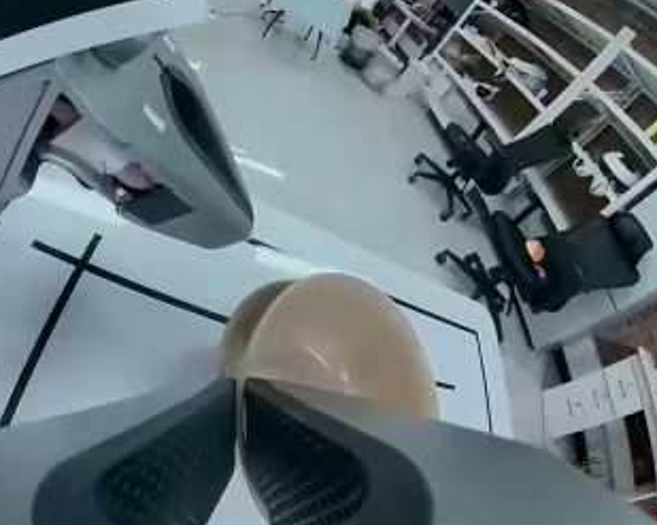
Query: What's the camera depth reading for pixel [432, 86]?
Result: I'd say 159.6 inches.
Query: How far back from the lens is pixel [487, 383]?
Result: The depth is 15.1 inches.
Query: Order pixel [460, 377] and pixel [422, 160] by distance to the camera: which is closest?
Result: Pixel [460, 377] is closer to the camera.
Query: Pixel [460, 377] from pixel [190, 166], distance?
Result: ~14.0 inches
Query: Is pixel [190, 166] more distant from the camera than 10 inches?
Result: no
Query: How far from the camera would you say pixel [196, 305] is?
Result: Estimated at 8.4 inches.
